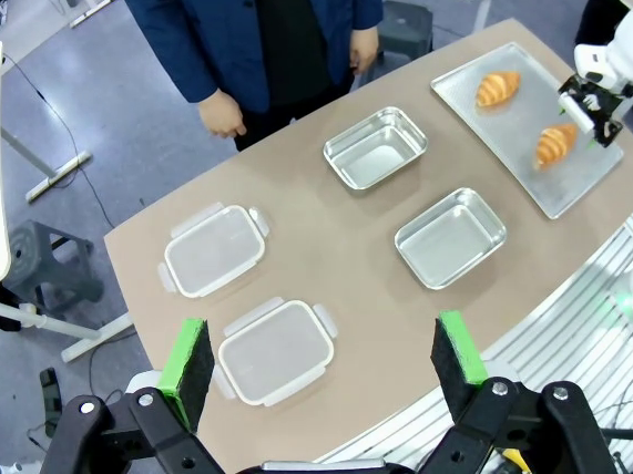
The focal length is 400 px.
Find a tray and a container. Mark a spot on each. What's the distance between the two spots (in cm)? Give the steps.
Tray: pixel (460, 230), depth ≈ 73.0 cm
Container: pixel (384, 142), depth ≈ 82.3 cm
Gap in the image plane ≈ 22.5 cm
Depth gap = 82.3 − 73.0 = 9.3 cm
Straight-line distance = √(gap in the image plane² + depth gap²) = √(22.5² + 9.3²) = 24.3 cm
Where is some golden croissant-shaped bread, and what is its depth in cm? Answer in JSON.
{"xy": [499, 85], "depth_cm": 80.4}
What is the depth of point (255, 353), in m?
0.67
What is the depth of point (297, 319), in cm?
69.2
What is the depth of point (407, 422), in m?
0.70
